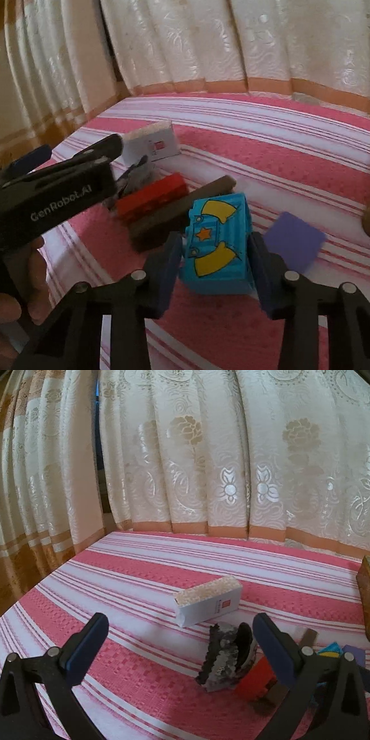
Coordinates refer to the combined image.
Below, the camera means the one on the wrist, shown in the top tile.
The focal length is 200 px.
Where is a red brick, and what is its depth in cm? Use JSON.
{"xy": [153, 198], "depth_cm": 15.6}
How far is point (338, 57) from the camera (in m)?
0.232
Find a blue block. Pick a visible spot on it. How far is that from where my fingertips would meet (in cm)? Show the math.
Where the fingertips would meet: at (215, 240), depth ≈ 12.9 cm
Blue block: at (217, 241), depth ≈ 10.8 cm
Forward = object depth − fingertip depth = 10.8 − 12.9 = -2.1 cm
Right of the fingertips ≈ 0.1 cm
Down from the fingertips ≈ -0.6 cm
Distance = √(forward² + right² + down²) = √((-2.1)² + 0.1² + (-0.6)²) = 2.2 cm
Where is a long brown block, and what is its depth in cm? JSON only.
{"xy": [178, 210], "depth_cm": 15.1}
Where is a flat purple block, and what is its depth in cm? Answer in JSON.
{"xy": [295, 241], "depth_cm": 12.3}
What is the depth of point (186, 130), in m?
0.295
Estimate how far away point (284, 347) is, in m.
0.046
